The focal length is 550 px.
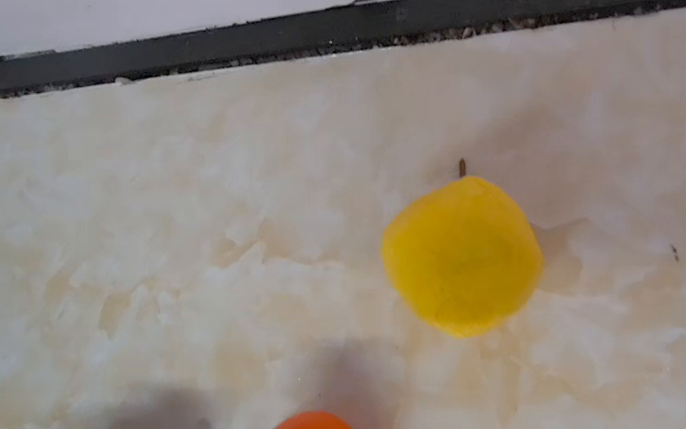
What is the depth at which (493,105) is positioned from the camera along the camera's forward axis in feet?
0.784

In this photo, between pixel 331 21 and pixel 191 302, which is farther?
pixel 331 21

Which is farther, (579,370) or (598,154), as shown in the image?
(598,154)

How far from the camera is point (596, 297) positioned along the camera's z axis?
7.75 inches

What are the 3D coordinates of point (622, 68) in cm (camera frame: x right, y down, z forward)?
(12.1, -5.9, 22.1)

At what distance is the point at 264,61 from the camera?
31.8 centimetres

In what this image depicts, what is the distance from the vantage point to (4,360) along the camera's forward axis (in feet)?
0.975

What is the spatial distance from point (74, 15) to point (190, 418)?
0.760 feet

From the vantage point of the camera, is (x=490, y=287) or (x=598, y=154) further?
(x=598, y=154)

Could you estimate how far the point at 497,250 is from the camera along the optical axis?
174 millimetres

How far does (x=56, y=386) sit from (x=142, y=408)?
4.9 cm

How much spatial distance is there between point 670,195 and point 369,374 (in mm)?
138

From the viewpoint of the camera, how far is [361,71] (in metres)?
0.272

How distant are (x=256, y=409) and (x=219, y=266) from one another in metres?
0.065

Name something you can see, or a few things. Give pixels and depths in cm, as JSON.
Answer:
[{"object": "small yellow fruit", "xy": [462, 256], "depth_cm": 17.5}]

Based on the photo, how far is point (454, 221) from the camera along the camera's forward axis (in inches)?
6.90

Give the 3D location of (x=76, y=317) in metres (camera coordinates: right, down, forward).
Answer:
(-0.123, 0.047, 0.289)

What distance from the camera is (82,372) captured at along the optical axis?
27.8 cm
